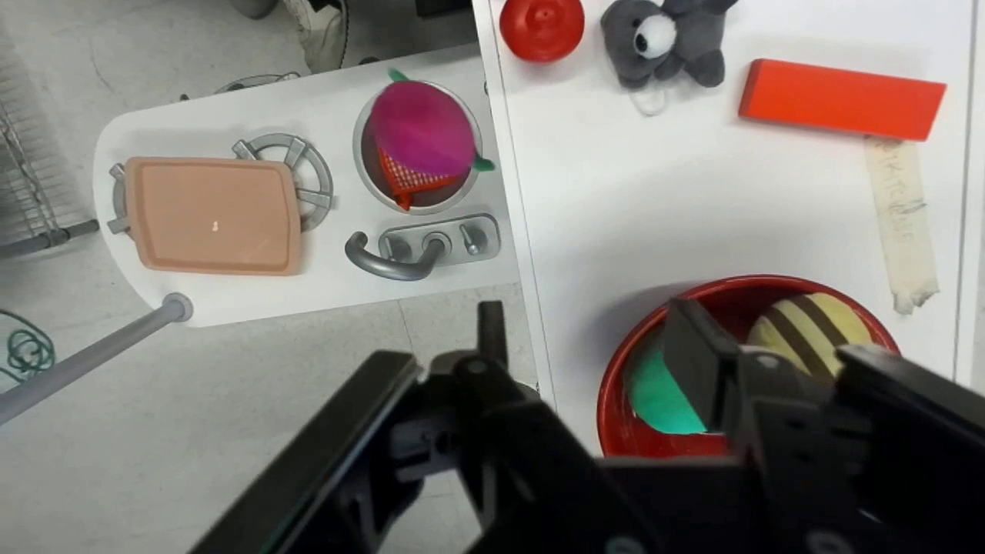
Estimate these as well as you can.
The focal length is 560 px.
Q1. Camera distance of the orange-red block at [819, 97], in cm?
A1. Around 29.4 cm

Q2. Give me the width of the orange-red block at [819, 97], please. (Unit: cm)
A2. Around 3.0 cm

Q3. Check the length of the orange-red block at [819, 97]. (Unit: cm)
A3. Around 9.6 cm

